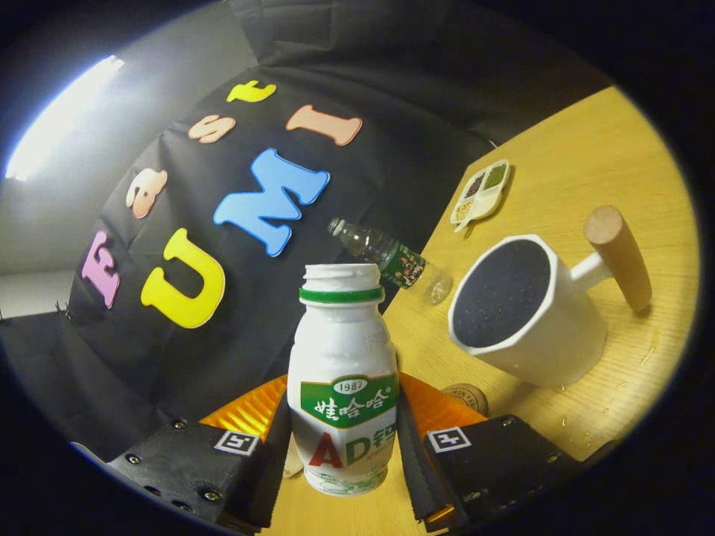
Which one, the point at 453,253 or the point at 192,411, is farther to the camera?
the point at 192,411

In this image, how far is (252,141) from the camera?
0.76 metres

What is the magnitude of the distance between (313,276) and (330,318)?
0.02 m

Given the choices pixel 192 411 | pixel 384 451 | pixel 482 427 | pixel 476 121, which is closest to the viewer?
pixel 482 427

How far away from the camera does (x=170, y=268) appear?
67.9 cm

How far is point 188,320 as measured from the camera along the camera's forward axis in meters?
0.67

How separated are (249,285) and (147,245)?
491mm

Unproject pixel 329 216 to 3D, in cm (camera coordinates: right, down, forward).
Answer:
(-8.8, -18.9, 75.8)

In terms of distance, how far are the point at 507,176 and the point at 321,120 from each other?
73.7 cm

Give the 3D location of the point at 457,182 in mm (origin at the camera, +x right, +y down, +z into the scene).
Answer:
(374, -366, 808)

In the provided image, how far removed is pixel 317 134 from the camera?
2.553ft

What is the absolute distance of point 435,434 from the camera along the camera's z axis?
64 mm

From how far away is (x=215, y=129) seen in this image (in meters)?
0.74

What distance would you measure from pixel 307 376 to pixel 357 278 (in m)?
0.05

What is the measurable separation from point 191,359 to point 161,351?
0.460ft

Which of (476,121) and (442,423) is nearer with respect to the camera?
(442,423)

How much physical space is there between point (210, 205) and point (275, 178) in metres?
0.26

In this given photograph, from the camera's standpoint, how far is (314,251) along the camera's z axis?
74.2cm

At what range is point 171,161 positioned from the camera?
715mm

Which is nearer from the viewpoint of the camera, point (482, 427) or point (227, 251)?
point (482, 427)

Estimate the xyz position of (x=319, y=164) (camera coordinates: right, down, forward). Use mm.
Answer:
(-129, -415, 771)

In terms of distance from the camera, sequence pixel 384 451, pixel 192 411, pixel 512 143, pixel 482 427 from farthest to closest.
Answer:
pixel 192 411
pixel 512 143
pixel 384 451
pixel 482 427

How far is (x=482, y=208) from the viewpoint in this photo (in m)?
0.42
